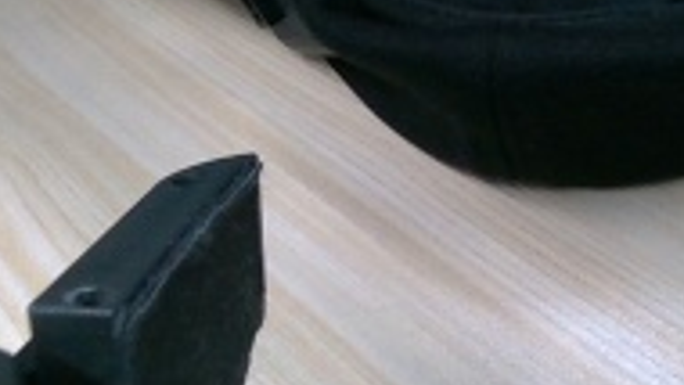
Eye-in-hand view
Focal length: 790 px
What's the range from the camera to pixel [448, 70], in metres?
Roughly 0.167 metres from the viewpoint.

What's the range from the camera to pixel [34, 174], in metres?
Roughly 0.231 metres from the viewpoint.

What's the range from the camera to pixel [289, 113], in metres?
Roughly 0.218 metres from the viewpoint.

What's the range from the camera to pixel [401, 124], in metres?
Roughly 0.199 metres from the viewpoint.

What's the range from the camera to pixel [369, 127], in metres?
Roughly 0.208 metres from the viewpoint.

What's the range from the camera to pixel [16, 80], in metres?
Roughly 0.257 metres from the viewpoint.

